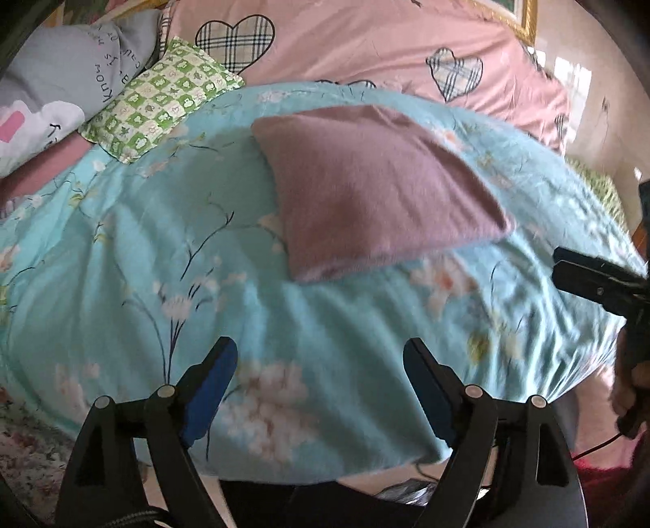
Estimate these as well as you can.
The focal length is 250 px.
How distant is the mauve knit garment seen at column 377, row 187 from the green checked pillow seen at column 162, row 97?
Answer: about 50.9 centimetres
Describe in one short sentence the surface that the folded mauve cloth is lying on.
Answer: It is lying on a bed covered with turquoise floral fabric.
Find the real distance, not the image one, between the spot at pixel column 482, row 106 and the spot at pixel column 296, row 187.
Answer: about 75.9 centimetres
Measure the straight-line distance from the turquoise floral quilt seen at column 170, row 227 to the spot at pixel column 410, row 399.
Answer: about 25.0 centimetres
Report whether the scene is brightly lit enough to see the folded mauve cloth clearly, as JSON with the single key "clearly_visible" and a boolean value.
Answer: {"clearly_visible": true}
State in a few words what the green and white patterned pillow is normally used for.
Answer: Resting or supporting the head
